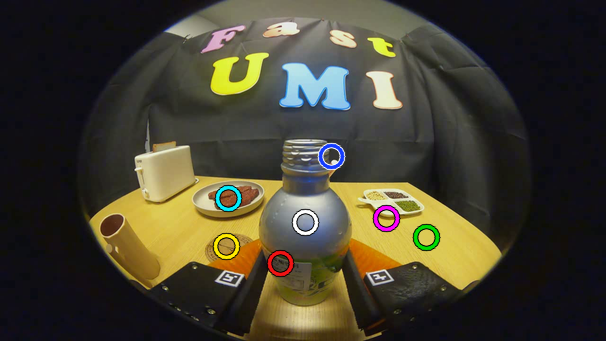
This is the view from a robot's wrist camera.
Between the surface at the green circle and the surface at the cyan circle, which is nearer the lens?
the surface at the green circle
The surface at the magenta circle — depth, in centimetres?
about 31.4 cm
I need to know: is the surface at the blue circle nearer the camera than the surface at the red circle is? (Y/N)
N
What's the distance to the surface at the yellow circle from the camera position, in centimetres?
about 20.8 cm
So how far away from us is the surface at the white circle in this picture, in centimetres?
about 8.1 cm
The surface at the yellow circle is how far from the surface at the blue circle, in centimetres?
about 57.2 cm
